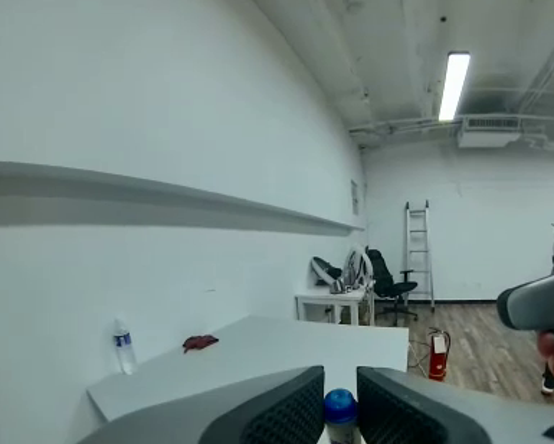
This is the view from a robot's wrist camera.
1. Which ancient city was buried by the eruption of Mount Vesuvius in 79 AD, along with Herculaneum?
Pompeii
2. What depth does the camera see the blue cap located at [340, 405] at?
7.8 cm
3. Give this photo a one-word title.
Workspace
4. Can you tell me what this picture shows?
A robot or hand-held gripper's dark jaws hold something with a blue top near a white table in a mostly white room, with a ladder, an office chair and a fire extinguisher in the background.
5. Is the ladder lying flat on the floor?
No, it's upright against the wall.
